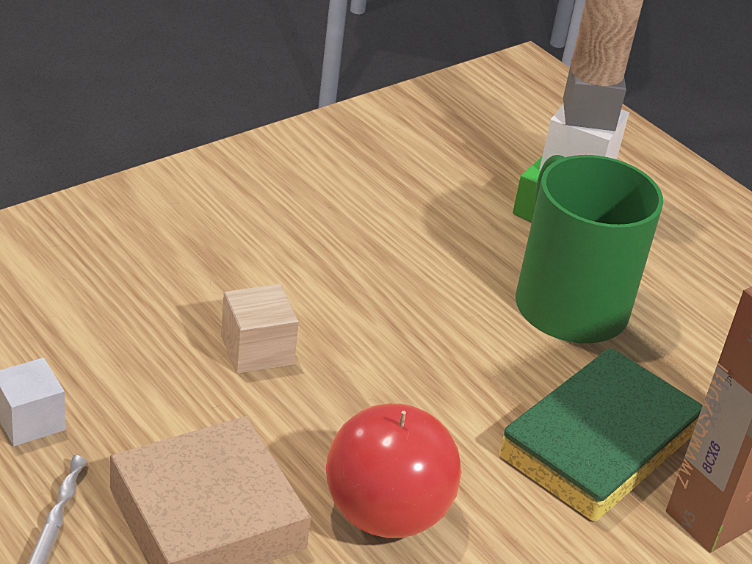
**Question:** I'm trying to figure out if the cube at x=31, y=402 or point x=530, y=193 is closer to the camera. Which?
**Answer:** cube at x=31, y=402

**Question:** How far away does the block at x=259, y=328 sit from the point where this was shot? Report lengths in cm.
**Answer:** 90.5

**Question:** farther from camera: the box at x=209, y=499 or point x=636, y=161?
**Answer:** point x=636, y=161

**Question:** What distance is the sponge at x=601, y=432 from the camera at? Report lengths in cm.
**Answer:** 88.5

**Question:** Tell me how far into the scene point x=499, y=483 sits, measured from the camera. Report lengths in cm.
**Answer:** 87.7

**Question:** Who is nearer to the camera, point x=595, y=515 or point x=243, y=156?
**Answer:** point x=595, y=515

